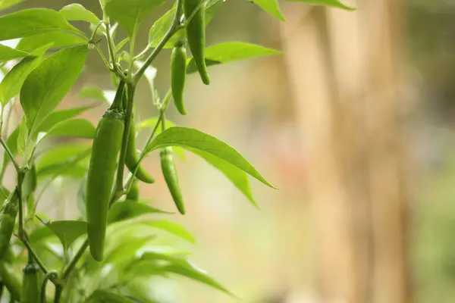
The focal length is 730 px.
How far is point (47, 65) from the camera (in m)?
0.456
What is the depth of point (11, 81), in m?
0.482
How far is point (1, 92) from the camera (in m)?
0.490
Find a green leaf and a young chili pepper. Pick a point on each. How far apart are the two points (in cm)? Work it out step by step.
Green leaf: pixel (205, 146), depth ≈ 43.9 cm
Young chili pepper: pixel (102, 173), depth ≈ 40.5 cm
Difference in the image plane ≈ 5.8 cm
Depth difference = 43.9 - 40.5 = 3.4 cm
Straight-line distance = √(difference in the image plane² + depth difference²) = √(5.8² + 3.4²) = 6.7 cm
